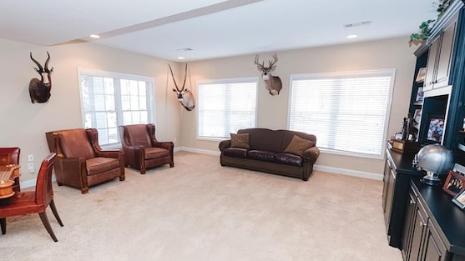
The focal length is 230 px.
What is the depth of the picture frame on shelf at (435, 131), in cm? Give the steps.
Endpoints: (437, 118), (433, 141)
Actual size ≈ 31.3 cm
Apparent size = sqrt((437 - 433)^2 + (141 - 118)^2) = 23 px
Distance = focal length * actual size / apparent size = 230 * 31.3 / 23 = 313.0 cm
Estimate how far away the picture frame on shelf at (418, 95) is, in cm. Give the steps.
Endpoints: (421, 86), (418, 102)
Actual size ≈ 27.2 cm
Apparent size = sqrt((421 - 418)^2 + (102 - 86)^2) = 16 px
Distance = focal length * actual size / apparent size = 230 * 27.2 / 16 = 391.0 cm
